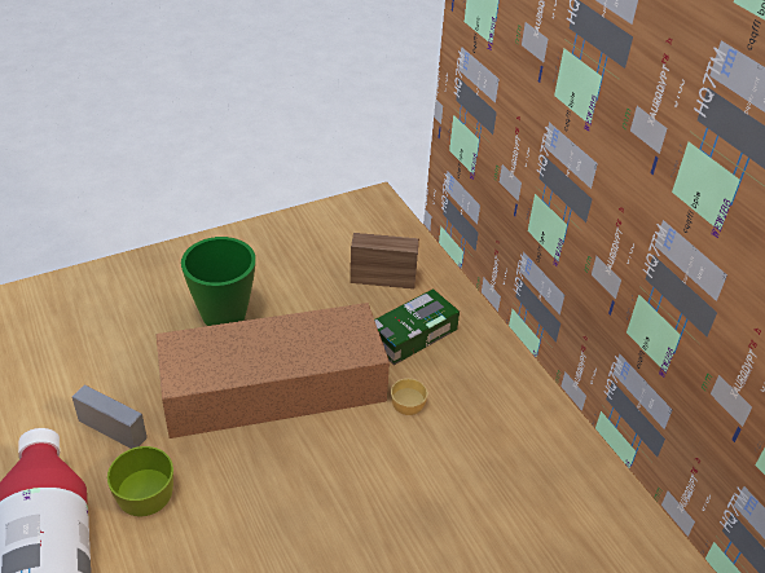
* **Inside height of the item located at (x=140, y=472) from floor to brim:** 2.5 cm
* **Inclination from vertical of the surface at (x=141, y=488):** 90 deg
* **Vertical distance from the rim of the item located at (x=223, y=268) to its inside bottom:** 6.6 cm
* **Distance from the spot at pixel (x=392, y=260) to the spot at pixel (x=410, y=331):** 8.9 cm
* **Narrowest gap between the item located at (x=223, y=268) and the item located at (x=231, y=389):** 3.1 cm
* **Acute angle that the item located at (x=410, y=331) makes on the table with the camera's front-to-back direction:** 49 deg
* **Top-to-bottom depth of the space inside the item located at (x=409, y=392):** 1.1 cm
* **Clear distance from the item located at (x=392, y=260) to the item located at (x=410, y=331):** 2.9 cm
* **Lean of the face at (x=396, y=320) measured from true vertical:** 90 deg
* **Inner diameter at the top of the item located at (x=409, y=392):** 3.0 cm
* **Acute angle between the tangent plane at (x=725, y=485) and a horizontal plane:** 90 deg
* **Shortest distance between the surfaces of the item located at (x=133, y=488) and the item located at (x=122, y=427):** 1.7 cm
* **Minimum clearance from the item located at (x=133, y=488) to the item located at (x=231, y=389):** 2.8 cm
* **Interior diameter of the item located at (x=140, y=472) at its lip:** 4.7 cm
